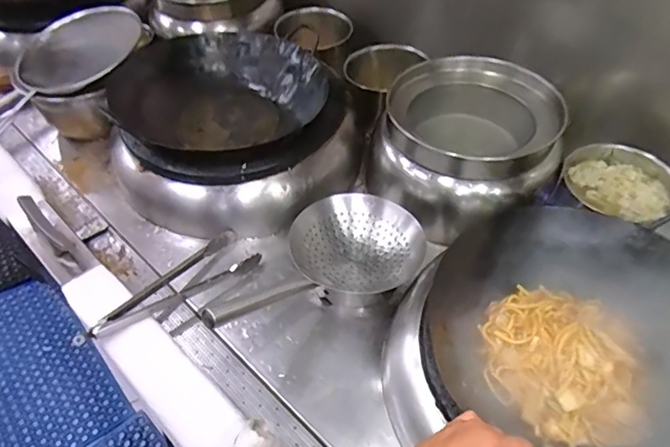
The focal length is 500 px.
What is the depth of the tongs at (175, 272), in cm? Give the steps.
Endpoints: (88, 337), (259, 252)
Actual size ≈ 34.0 cm
Size in pixels = √((259 - 88)² + (337 - 252)²) = 191 px
Distance from the camera = focal length · actual size / size in pixels = 500 · 34.0 / 191 = 89.0 cm
